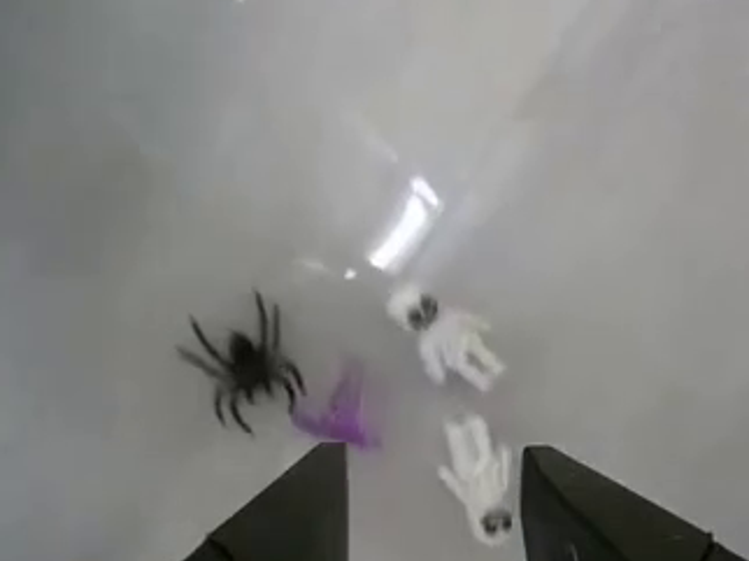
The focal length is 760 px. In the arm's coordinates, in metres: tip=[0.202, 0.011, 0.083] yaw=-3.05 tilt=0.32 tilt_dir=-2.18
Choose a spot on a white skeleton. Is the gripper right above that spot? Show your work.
White skeleton: at (452, 350)
Where the gripper would land: (337, 383)
Error right in the image ≈ 0.029 m
Error up in the image ≈ 0.008 m
Image right, in the arm's axes = (cos(yaw), sin(yaw)) = (cos(-3.05), sin(-3.05)) = (-0.996, -0.091)
Image up, in the arm's axes = (-sin(yaw), cos(yaw)) = (0.091, -0.996)
Move = error right · image right + error up · image up = 0.029 · (-0.996, -0.091) + 0.008 · (0.091, -0.996) = (-0.028, -0.011) m
Target = tip + move = (0.202, 0.011) + (-0.028, -0.011) = (0.174, 0.000) m
Distance to move = √((-0.028)² + (-0.011)²) = 0.030 m
Lined up (within 0.02 m)? 0.030 ≥ 0.02, so no
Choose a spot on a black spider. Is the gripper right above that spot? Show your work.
Black spider: at (257, 366)
Where the gripper would land: (337, 383)
Error right in the image ≈ -0.021 m
Error up in the image ≈ 0.005 m
Image right, in the arm's axes = (cos(yaw), sin(yaw)) = (cos(-3.05), sin(-3.05)) = (-0.996, -0.091)
Image up, in the arm's axes = (-sin(yaw), cos(yaw)) = (0.091, -0.996)
Move = error right · image right + error up · image up = -0.021 · (-0.996, -0.091) + 0.005 · (0.091, -0.996) = (0.021, -0.003) m
Target = tip + move = (0.202, 0.011) + (0.021, -0.003) = (0.223, 0.008) m
Distance to move = √(0.021² + (-0.003)²) = 0.021 m
Lined up (within 0.02 m)? 0.021 ≥ 0.02, so no
